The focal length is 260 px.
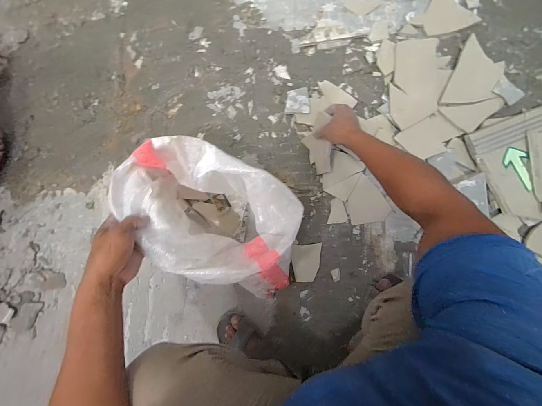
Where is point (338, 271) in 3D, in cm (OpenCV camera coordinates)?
(17.9, 18.0, 69.3)

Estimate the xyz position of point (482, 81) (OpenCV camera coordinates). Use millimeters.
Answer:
(525, -301, 652)

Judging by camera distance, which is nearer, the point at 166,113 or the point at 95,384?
the point at 95,384

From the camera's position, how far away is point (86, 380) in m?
0.318

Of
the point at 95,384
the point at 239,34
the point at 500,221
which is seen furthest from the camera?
the point at 239,34

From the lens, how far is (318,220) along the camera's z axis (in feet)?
2.338

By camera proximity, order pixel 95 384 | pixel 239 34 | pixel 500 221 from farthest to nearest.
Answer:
pixel 239 34
pixel 500 221
pixel 95 384

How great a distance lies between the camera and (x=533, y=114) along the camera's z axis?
62.5 centimetres

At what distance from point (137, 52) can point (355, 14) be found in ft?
2.169

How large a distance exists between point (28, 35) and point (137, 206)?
91.9 cm

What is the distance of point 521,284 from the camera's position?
241mm

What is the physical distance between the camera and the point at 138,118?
2.646 ft

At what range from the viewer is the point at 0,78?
89.6 centimetres

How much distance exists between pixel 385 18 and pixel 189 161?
67.4 centimetres

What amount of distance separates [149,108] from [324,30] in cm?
55.9

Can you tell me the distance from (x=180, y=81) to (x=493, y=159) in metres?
0.869

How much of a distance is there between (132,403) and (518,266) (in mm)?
467

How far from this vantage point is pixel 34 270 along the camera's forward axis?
0.809 m

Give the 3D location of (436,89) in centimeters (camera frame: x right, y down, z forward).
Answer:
(42.2, -28.9, 66.9)

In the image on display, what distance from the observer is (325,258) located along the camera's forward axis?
0.699 m

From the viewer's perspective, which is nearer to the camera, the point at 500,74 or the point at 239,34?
the point at 500,74

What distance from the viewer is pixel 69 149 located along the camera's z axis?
2.719 ft

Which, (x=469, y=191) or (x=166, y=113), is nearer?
(x=469, y=191)
